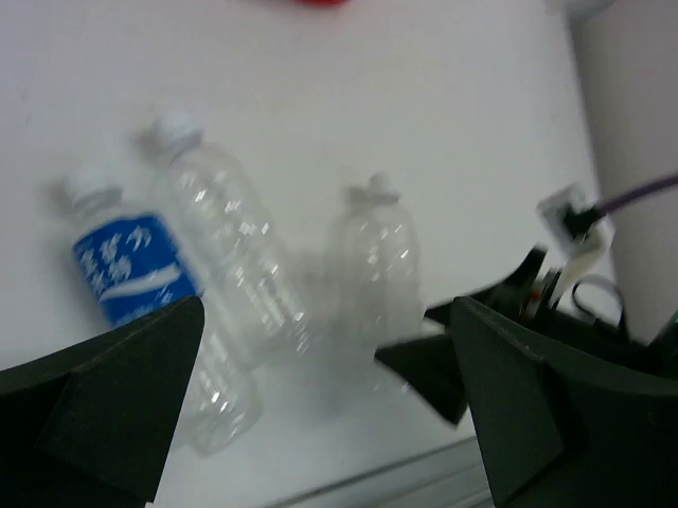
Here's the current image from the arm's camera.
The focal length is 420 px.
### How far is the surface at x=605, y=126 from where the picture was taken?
About 75.6 cm.

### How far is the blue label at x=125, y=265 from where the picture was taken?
About 25.7 cm.

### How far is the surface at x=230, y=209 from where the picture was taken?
About 36.3 cm.

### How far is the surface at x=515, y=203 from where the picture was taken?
About 59.1 cm.

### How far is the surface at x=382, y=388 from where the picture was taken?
About 41.4 cm.

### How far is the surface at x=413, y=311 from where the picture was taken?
About 45.3 cm.

